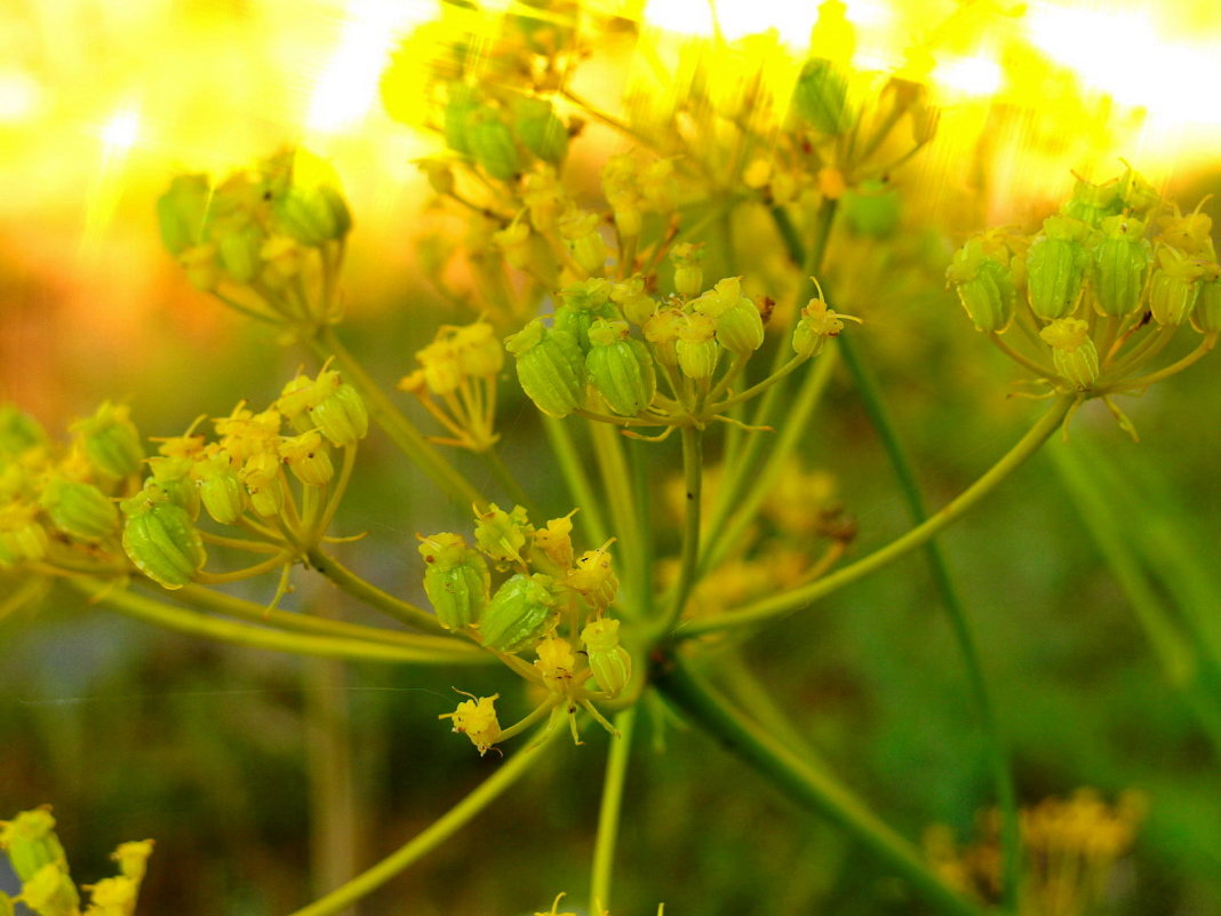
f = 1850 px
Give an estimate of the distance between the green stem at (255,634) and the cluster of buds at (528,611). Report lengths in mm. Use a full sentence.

Going straight from the green stem at (255,634) to the cluster of buds at (528,611) covers 32 mm.

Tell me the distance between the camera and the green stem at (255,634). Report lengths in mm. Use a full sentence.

The depth of the green stem at (255,634) is 119 mm.

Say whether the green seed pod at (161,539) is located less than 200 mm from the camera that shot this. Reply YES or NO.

YES

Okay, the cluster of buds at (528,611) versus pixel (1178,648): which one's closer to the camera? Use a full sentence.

Comparing the cluster of buds at (528,611) and pixel (1178,648), the smaller distance from the camera belongs to the cluster of buds at (528,611).

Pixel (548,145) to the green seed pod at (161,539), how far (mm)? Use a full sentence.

A straight line from pixel (548,145) to the green seed pod at (161,539) would be 34 mm long.

